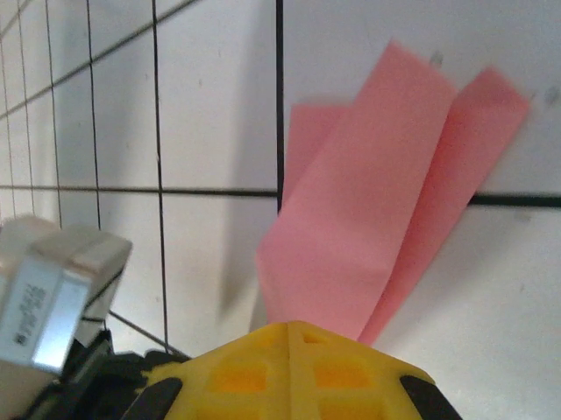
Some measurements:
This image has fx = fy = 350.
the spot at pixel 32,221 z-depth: 0.123 m
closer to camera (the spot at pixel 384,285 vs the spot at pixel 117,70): the spot at pixel 384,285
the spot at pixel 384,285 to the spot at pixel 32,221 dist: 0.127 m
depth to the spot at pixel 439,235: 0.105 m
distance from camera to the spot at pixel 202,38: 0.175 m
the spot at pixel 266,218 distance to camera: 0.154 m
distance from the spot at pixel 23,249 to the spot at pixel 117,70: 0.174 m
